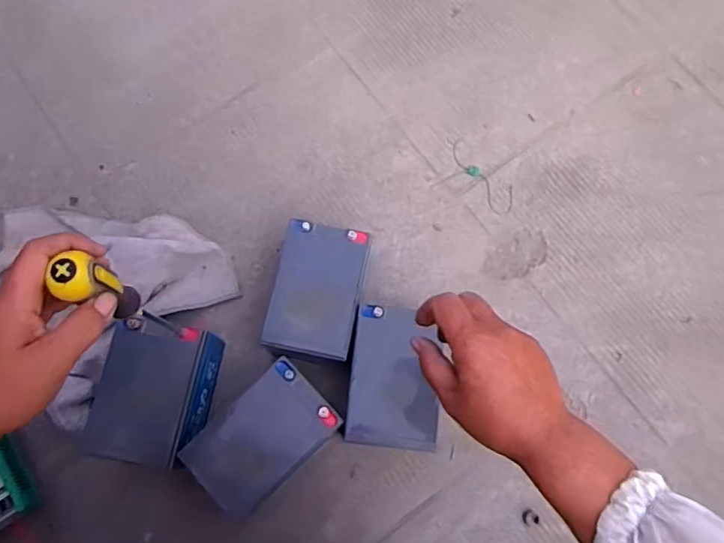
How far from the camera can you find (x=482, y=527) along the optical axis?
25.17 inches

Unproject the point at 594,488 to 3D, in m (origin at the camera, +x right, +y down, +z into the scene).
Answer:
(0.141, 0.132, 0.336)

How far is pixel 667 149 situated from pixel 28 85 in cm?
89.8

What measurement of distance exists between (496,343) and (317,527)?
1.224 feet

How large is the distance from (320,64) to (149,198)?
30.4 cm

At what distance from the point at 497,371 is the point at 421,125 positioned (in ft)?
1.581

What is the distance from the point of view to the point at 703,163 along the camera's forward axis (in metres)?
0.754

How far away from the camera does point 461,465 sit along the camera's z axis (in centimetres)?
65.5

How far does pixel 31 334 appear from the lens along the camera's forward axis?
33.8cm

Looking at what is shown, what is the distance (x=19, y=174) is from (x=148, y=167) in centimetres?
17.1

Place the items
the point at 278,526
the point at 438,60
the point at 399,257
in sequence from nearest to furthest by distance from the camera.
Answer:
the point at 278,526 < the point at 399,257 < the point at 438,60

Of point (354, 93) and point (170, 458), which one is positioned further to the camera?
point (354, 93)

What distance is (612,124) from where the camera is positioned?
77.8cm

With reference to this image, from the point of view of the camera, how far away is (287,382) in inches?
22.98

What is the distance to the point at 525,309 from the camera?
707 millimetres

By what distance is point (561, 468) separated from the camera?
34.7 cm

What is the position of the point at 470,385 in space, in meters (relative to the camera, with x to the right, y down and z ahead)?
(0.074, 0.079, 0.379)

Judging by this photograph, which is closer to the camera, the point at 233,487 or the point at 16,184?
the point at 233,487

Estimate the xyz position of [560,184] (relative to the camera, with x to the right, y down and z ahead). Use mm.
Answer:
(270, -119, 754)

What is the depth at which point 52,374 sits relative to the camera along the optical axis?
1.108 feet

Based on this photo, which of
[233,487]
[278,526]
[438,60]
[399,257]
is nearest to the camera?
[233,487]

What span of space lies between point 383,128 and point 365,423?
405 mm

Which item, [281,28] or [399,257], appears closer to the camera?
[399,257]
